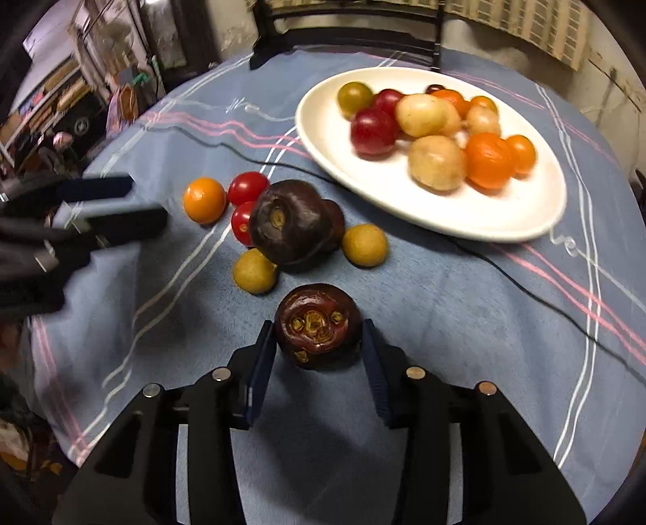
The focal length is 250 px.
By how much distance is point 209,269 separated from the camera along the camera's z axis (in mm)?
163

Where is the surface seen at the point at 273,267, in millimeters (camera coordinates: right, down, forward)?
(-27, 2, 142)

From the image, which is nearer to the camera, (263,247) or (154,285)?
(263,247)

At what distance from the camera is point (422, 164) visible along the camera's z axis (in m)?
0.150

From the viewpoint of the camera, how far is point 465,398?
0.065 metres

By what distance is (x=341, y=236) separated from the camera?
14.7 centimetres

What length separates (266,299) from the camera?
0.149 meters

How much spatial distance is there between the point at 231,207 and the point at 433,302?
0.159m

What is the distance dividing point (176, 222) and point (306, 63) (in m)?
0.347

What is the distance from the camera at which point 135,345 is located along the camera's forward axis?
5.39 inches

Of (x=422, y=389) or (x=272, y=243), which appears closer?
(x=422, y=389)

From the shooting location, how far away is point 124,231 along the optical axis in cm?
8.2

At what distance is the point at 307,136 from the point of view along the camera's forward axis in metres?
0.164

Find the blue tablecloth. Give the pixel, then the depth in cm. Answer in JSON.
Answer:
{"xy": [464, 307], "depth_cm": 12.8}

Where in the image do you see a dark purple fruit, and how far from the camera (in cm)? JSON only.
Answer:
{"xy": [318, 325], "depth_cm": 10.8}

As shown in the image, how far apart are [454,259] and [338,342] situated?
94 millimetres

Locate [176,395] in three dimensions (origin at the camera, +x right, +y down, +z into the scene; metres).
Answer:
(-0.050, 0.046, 0.067)

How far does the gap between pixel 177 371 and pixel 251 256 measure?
0.294ft

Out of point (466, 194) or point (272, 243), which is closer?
point (272, 243)
